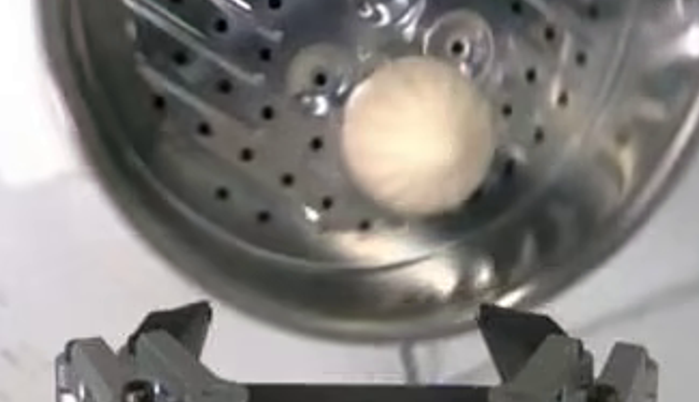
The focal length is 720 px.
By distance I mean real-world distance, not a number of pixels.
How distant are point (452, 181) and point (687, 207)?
0.368 m

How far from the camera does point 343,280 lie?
34.3cm

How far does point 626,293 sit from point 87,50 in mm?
499

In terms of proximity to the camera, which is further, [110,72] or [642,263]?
[642,263]

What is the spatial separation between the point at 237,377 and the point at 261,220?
0.744ft

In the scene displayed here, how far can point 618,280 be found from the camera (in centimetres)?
62.3

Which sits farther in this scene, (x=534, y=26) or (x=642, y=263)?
(x=642, y=263)

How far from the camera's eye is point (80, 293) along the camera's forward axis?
496 mm

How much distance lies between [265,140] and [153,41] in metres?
0.071

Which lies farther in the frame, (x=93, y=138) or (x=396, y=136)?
(x=396, y=136)

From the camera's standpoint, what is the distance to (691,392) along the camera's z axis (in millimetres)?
667

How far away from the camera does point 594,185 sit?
0.355m

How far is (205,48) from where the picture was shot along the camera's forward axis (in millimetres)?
329

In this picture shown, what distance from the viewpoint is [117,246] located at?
0.494 meters

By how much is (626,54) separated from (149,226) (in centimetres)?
26.1

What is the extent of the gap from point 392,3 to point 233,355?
1.018 feet

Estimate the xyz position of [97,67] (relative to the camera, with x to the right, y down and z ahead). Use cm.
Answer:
(-11.4, -6.0, 31.5)

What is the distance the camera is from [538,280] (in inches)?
13.06

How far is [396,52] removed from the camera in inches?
13.93

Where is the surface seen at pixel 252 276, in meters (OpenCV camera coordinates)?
(-0.043, 0.033, 0.314)

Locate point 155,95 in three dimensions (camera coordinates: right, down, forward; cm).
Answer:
(-9.2, -5.0, 33.0)

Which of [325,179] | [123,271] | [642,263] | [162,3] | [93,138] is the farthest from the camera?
[642,263]

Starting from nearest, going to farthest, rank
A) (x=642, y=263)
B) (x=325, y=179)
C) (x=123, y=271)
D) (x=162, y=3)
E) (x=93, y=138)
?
(x=93, y=138) < (x=162, y=3) < (x=325, y=179) < (x=123, y=271) < (x=642, y=263)
